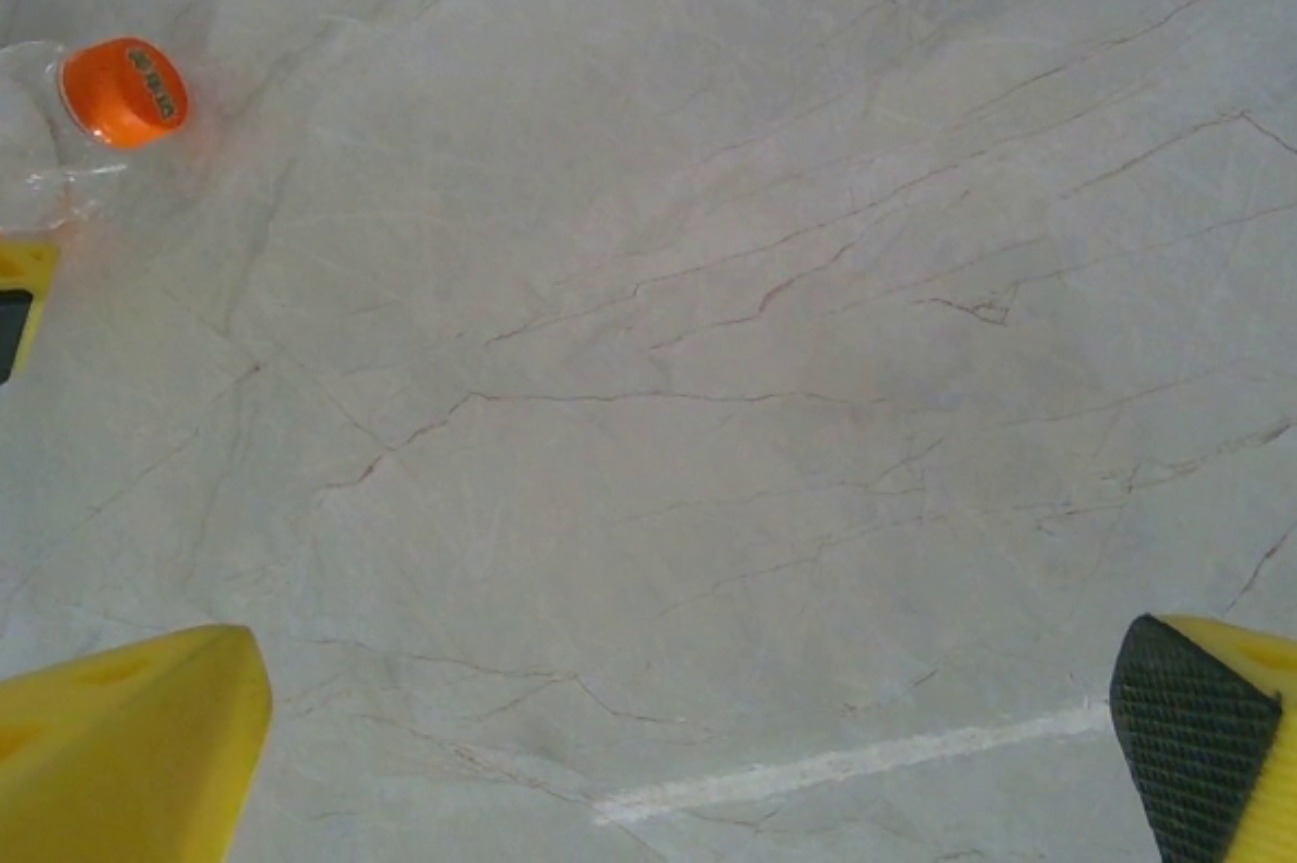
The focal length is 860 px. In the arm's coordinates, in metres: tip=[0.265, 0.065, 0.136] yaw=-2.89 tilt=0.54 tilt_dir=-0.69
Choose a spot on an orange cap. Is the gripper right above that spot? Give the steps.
Orange cap: pixel (123, 90)
Going straight down, the gripper lands at: (859, 469)
Error right in the image: about -0.210 m
Error up in the image: about 0.110 m
Image right, in the arm's axes = (cos(yaw), sin(yaw)) = (cos(-2.89), sin(-2.89)) = (-0.969, -0.249)
Image up, in the arm's axes = (-sin(yaw), cos(yaw)) = (0.249, -0.969)
Move = error right * image right + error up * image up = -0.210 * (-0.969, -0.249) + 0.110 * (0.249, -0.969) = (0.231, -0.054) m
Target = tip + move = (0.265, 0.065) + (0.231, -0.054) = (0.496, 0.011) m
Length of the move = sqrt(0.231^2 + (-0.054)^2) = 0.237 m
Lined up (within 0.02 m)? 0.237 >= 0.02, so no
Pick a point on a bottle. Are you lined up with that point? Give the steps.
Bottle: pixel (49, 175)
Going straight down, the gripper lands at: (859, 469)
Error right in the image: about -0.286 m
Error up in the image: about 0.094 m
Image right, in the arm's axes = (cos(yaw), sin(yaw)) = (cos(-2.89), sin(-2.89)) = (-0.969, -0.249)
Image up, in the arm's axes = (-sin(yaw), cos(yaw)) = (0.249, -0.969)
Move = error right * image right + error up * image up = -0.286 * (-0.969, -0.249) + 0.094 * (0.249, -0.969) = (0.301, -0.020) m
Target = tip + move = (0.265, 0.065) + (0.301, -0.020) = (0.566, 0.045) m
Length of the move = sqrt(0.301^2 + (-0.020)^2) = 0.302 m
Lined up (within 0.02 m)? 0.302 >= 0.02, so no
